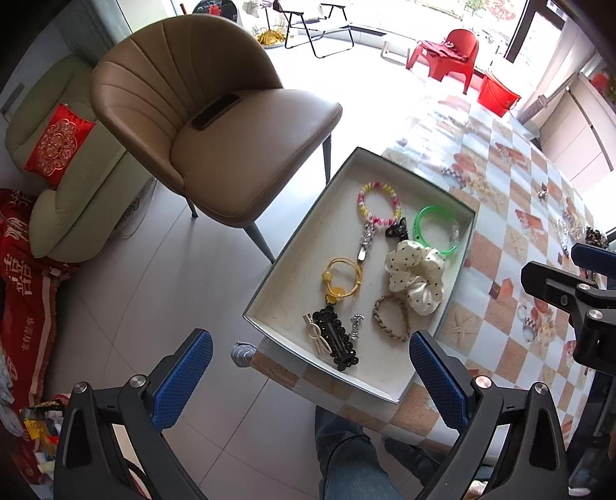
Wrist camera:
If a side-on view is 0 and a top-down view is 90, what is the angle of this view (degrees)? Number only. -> 71
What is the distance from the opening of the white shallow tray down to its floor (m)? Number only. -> 0.022
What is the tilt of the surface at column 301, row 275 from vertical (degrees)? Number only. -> 88
